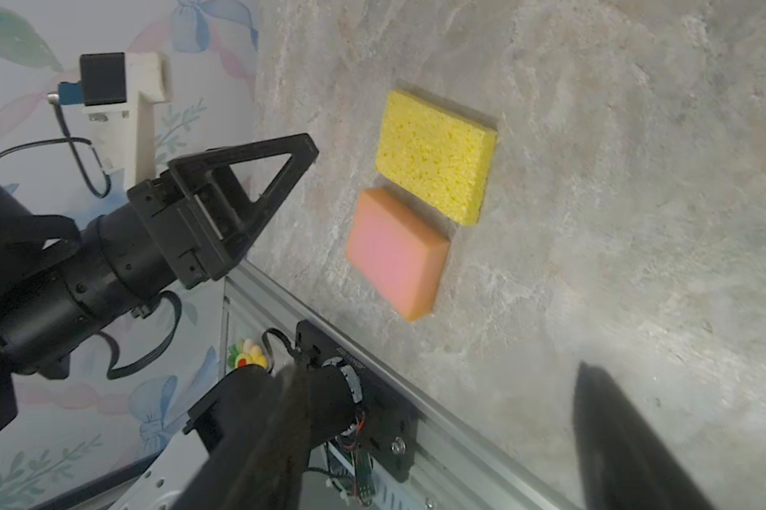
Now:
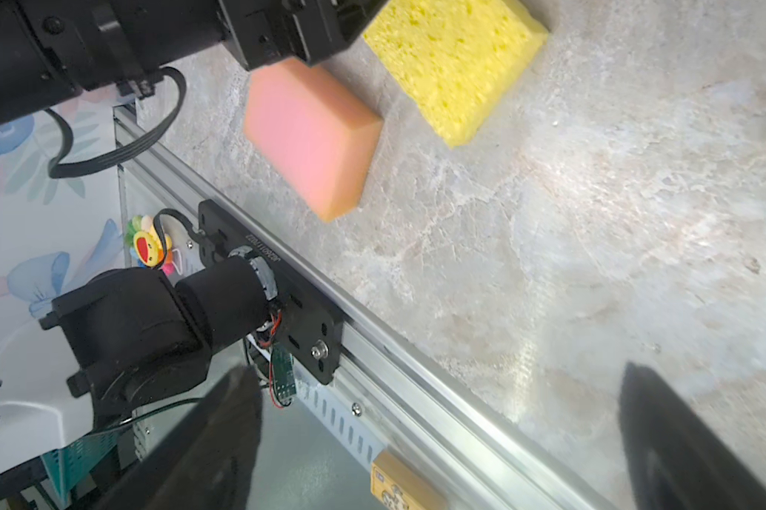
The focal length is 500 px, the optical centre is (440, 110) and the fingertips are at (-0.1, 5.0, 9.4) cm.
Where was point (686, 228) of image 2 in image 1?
[663, 304]
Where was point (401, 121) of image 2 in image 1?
[463, 240]
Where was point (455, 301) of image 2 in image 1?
[508, 385]
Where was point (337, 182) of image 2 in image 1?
[417, 292]
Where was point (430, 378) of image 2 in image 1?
[491, 461]
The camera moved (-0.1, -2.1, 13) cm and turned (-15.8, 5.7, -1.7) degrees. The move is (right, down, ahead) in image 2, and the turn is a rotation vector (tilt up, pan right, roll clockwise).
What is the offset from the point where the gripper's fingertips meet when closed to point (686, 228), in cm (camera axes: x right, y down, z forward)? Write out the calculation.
Match in image 1: (663, 304)
Lens distortion: small
With the camera's turn undone = (663, 304) rotated by (15.8, -5.7, 1.7) degrees = (590, 158)
Shift in x = 590 − 686 = -96 px
Pixels from centre = 590 − 440 = 150 px
Depth = (focal length × move right − pixels from centre × move ahead) / shift = (500 × (-0.1) − 150 × 13) / (-96) = (-50 − 1950) / (-96) = -2000 / (-96) = 20.8 cm
Right of the camera ≈ 10.3 cm
Down from the camera ≈ 4.6 cm
From the fingertips = (right, down, depth) − fingertips = (10.3, 4.6, 20.8) − (-0.1, 5.0, 9.4) = (10.4, -0.4, 11.4) cm
Between the fingers? no
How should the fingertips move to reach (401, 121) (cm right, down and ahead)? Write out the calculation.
Match in image 1: (463, 240)
Lens distortion: small, but non-square pixels can throw off triangulation
Estimated depth ≈ 30.5 cm
Right of the camera = (x − centre x) × depth / focal length = (401 − 440) × 30.5 / 500 = -2.4 cm
Down from the camera = (y − centre y) × depth / focal length = (121 − 110) × 30.5 / 500 = 0.7 cm
From the fingertips = (right, down, depth) − fingertips = (-2.4, 0.7, 30.5) − (-0.1, 5.0, 9.4) = (-2.3, -4.3, 21.1) cm
Between the fingers? no
